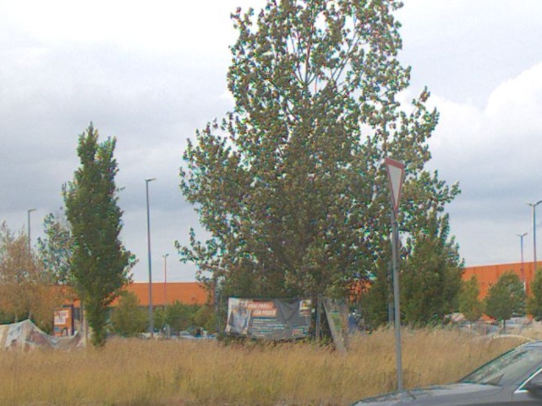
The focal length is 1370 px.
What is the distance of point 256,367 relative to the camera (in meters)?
22.3

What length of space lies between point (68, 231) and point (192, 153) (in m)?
12.7

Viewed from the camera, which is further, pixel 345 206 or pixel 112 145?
pixel 112 145

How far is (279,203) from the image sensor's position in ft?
112

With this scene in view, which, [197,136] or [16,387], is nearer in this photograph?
[16,387]

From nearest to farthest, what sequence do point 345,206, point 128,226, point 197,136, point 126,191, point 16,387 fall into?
point 16,387 → point 345,206 → point 197,136 → point 128,226 → point 126,191

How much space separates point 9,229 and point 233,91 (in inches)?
1410

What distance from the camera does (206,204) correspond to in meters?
34.2

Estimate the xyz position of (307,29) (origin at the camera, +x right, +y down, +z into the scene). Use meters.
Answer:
(0.89, -3.97, 33.26)

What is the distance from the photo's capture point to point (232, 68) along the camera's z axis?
34344 mm

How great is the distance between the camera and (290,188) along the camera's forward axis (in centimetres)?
3214

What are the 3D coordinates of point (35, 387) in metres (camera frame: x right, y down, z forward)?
(-3.86, 2.88, 22.43)

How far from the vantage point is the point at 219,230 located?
1326 inches

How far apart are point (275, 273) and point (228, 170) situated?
3457 millimetres

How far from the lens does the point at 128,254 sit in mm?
40877

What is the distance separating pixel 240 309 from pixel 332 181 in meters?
4.03

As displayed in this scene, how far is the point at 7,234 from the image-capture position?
6820 cm

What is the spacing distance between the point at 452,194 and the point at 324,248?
3.96 metres

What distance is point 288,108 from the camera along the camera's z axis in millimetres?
34694

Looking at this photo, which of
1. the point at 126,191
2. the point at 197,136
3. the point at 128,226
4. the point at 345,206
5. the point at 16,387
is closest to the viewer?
the point at 16,387

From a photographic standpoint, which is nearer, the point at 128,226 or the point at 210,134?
the point at 210,134

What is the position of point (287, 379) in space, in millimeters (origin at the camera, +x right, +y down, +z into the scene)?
(261, 2688, 21724)

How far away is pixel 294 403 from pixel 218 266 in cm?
1428
